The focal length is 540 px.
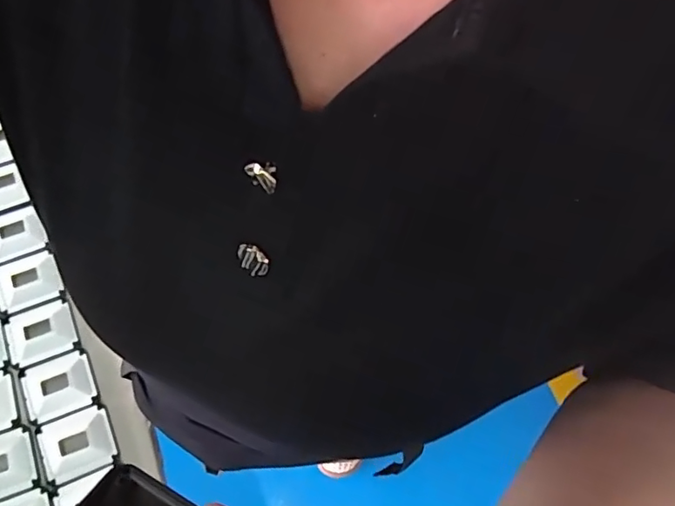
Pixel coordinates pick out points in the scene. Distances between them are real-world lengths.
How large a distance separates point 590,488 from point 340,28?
6.78 inches

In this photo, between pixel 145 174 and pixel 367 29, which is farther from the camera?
pixel 145 174

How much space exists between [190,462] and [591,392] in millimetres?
441

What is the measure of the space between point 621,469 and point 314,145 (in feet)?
0.50

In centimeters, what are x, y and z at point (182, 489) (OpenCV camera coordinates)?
(-16.5, 25.2, 54.7)

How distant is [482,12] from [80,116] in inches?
5.86

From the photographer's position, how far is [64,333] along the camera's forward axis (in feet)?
1.93

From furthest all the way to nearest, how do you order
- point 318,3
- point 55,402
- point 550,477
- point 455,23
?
point 55,402 > point 550,477 > point 318,3 > point 455,23

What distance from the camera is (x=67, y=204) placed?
0.23 metres

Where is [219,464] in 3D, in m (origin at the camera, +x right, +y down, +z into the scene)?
(-0.104, 0.185, 0.455)

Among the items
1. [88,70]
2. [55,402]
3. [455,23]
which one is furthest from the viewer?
[55,402]

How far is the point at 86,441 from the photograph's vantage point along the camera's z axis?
54.4 cm

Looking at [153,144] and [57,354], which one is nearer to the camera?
[153,144]

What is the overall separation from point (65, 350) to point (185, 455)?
0.19 metres

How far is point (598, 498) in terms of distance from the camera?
0.600 ft

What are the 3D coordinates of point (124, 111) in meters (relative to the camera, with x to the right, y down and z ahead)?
(-0.079, -0.053, 0.194)

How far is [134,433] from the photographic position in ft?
1.82

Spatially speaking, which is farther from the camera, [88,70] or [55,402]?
[55,402]

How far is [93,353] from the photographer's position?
1.918 feet

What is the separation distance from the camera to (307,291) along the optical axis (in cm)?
20.9

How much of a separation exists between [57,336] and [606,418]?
1.836 ft

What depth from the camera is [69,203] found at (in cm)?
22.5

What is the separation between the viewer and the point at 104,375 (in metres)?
0.57
